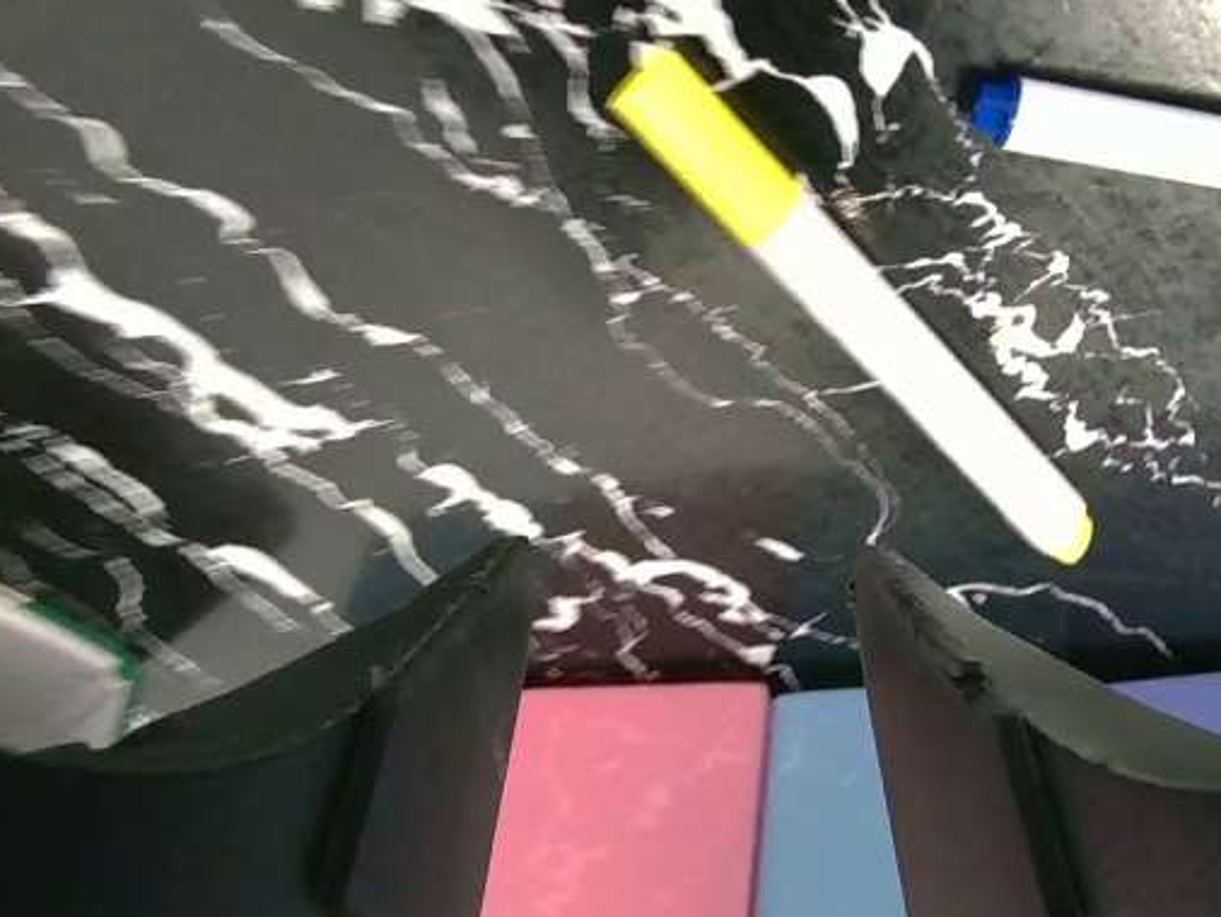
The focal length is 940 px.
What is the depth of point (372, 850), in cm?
7.7
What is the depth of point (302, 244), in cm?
17.2
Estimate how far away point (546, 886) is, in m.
0.207
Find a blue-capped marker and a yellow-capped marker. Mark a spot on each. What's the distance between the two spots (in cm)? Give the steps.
Blue-capped marker: pixel (1048, 119), depth ≈ 13.2 cm
Yellow-capped marker: pixel (662, 104), depth ≈ 13.9 cm
Difference in the image plane ≈ 5.5 cm
Depth difference = 13.9 - 13.2 = 0.7 cm
Distance = sqrt(difference in the image plane^2 + depth difference^2) = sqrt(5.5^2 + 0.7^2) = 5.5 cm
